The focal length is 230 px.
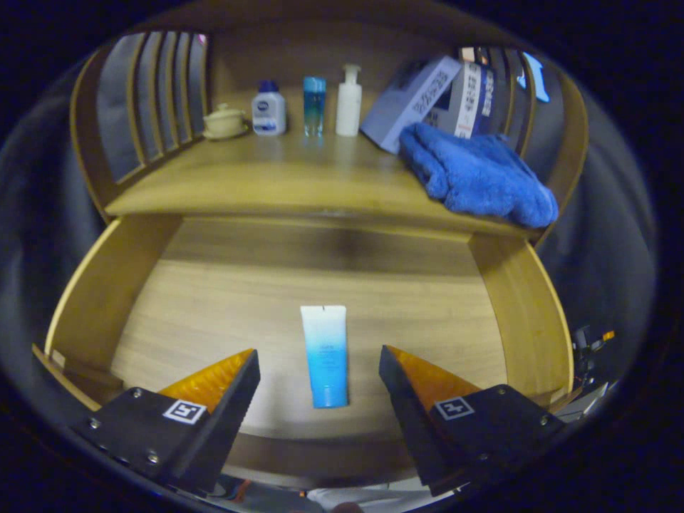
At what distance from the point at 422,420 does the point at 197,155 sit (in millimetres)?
435

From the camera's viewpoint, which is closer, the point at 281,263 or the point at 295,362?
the point at 295,362

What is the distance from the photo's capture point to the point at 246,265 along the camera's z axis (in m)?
0.298

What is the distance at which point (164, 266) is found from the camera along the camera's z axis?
27.5cm

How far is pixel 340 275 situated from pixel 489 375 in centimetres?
25.6

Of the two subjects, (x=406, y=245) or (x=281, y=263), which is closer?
(x=281, y=263)

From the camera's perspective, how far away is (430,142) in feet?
0.720

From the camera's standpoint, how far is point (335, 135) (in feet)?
1.307

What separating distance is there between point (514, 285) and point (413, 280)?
14.5 cm

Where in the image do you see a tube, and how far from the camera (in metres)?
[324, 354], 0.209 metres

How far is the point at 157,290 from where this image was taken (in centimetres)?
24.6

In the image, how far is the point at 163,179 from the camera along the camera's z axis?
0.726 feet

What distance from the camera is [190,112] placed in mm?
289

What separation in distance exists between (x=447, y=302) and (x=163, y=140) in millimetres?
514

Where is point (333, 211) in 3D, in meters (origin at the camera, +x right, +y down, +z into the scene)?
(-0.007, -0.044, 0.198)

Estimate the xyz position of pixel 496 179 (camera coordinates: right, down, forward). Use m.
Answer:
(0.153, -0.087, 0.179)

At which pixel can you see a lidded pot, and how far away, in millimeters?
[224,121], 313 millimeters

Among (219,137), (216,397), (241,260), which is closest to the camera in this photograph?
(216,397)

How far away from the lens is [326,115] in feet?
1.283
